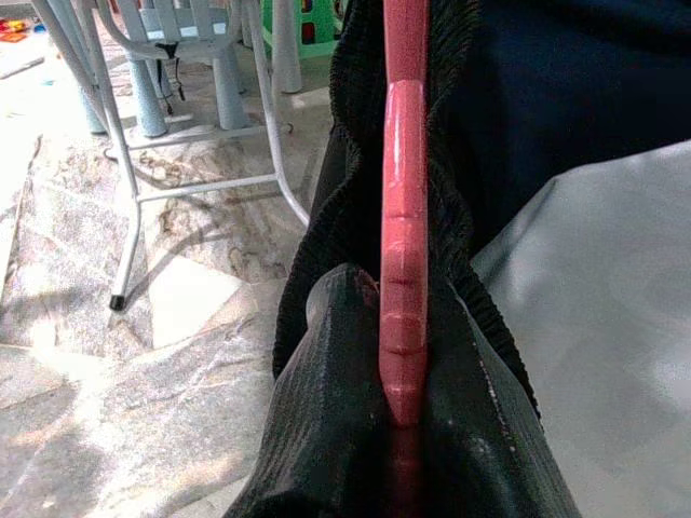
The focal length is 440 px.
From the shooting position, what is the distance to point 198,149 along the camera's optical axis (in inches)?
52.29

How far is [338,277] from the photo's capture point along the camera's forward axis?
7.8cm

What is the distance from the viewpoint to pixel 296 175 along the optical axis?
4.147 feet

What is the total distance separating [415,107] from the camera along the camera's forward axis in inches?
2.78

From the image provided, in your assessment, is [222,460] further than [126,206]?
No

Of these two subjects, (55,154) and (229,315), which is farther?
(55,154)

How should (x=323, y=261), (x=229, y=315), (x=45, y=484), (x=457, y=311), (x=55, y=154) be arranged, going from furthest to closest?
(x=55, y=154) > (x=229, y=315) > (x=45, y=484) > (x=323, y=261) > (x=457, y=311)

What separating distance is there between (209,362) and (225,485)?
233 mm

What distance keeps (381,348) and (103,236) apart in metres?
1.178

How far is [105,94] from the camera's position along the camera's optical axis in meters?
0.871

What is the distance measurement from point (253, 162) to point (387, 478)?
1307 mm

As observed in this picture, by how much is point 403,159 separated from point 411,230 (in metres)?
0.012

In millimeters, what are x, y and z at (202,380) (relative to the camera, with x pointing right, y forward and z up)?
(-274, 843, -245)

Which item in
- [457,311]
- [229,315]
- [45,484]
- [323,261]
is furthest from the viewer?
[229,315]

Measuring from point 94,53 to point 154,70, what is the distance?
53.5cm

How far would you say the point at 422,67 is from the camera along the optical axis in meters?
0.073

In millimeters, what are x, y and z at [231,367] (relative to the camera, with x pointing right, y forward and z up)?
(-223, 861, -224)

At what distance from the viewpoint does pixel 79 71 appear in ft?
2.686

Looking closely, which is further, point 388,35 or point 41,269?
point 41,269

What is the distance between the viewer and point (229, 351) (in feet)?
2.900

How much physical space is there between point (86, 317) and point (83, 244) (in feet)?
0.730

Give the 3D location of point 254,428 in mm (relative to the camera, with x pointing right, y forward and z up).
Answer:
(-163, 787, -316)

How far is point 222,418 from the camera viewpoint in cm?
79.6
